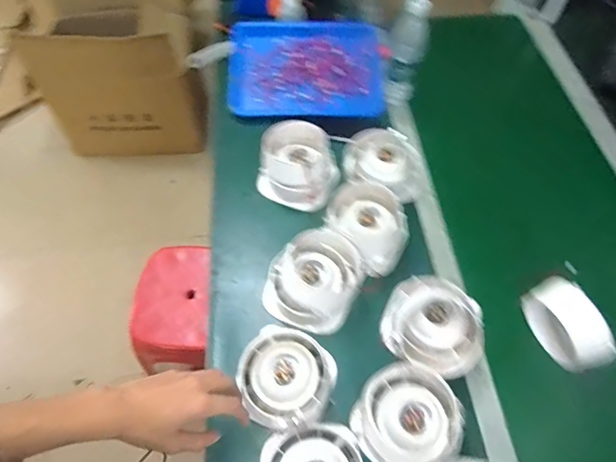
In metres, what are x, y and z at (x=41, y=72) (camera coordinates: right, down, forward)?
(-0.933, -0.556, 1.524)

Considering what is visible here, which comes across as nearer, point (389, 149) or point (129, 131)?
point (389, 149)

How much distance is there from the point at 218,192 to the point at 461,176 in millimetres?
748

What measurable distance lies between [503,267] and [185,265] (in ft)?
2.750

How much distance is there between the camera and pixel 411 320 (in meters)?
0.641

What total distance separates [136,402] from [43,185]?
5.252 feet

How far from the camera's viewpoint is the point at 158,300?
1.035 meters

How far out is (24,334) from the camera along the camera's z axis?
155.9 cm

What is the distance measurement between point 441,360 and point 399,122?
53.7 centimetres

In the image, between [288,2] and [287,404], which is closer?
[287,404]

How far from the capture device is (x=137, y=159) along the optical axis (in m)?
1.838

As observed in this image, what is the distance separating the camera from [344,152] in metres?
0.841

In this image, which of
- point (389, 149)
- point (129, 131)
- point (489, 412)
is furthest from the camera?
point (129, 131)

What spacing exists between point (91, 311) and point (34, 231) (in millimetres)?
373

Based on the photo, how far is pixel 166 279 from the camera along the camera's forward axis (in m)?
1.077

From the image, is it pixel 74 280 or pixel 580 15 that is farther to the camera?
pixel 74 280

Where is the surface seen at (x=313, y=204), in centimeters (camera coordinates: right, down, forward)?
(1.1, -5.1, 82.2)

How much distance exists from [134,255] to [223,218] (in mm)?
1050

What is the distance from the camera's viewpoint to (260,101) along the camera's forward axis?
0.964m

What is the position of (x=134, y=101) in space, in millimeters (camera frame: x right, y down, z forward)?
(-654, -488, 1638)

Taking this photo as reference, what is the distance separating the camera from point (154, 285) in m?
1.063

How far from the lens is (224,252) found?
787mm

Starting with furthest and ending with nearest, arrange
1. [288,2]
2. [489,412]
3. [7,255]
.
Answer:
[7,255] → [288,2] → [489,412]
